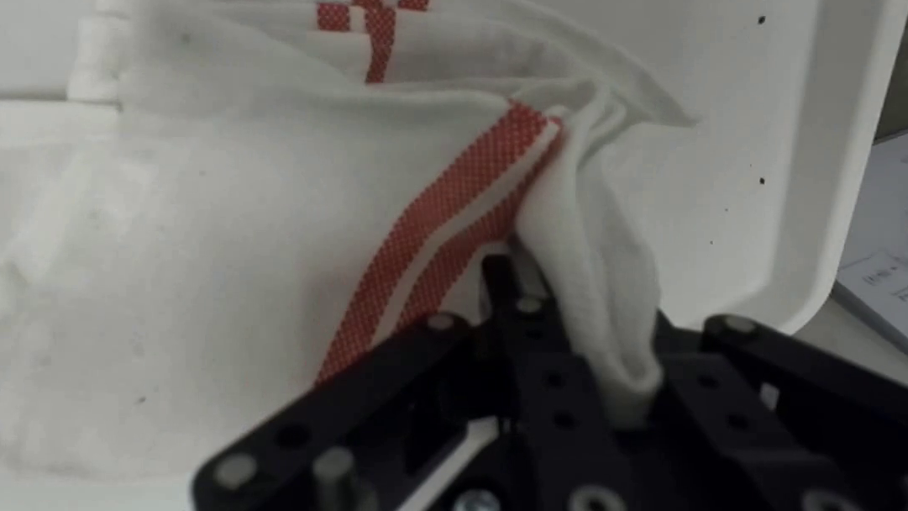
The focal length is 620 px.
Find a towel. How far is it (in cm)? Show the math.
Position in the image: (373, 111)
Opposite edges: (39, 203), (654, 269)
Size in the image = sqrt((654 - 39)^2 + (269 - 203)^2) = 619 px
Real size: about 15.7 cm
Depth = focal length * real size / size in the image = 620 * 15.7 / 619 = 15.7 cm
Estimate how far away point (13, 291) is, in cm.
17.3
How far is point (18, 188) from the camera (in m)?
0.16
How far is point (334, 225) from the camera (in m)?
0.17
